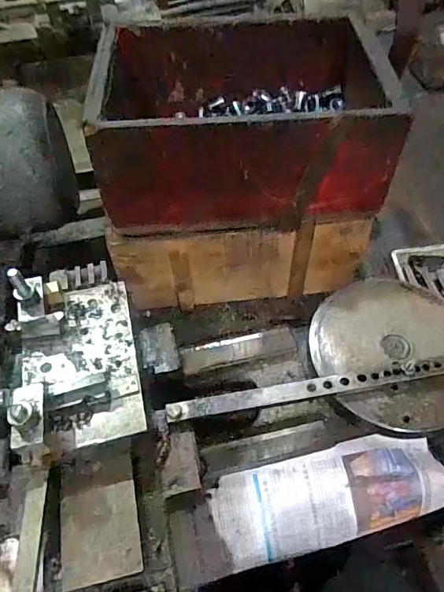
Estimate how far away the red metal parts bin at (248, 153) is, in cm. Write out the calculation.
Edges: (84, 128), (411, 120)
Real size ~ 42.8 cm
Apparent size = sqrt((411 - 84)**2 + (128 - 120)**2) = 327 px
Focal length ~ 470 px
Depth = focal length * real size / apparent size = 470 * 42.8 / 327 = 61.5 cm
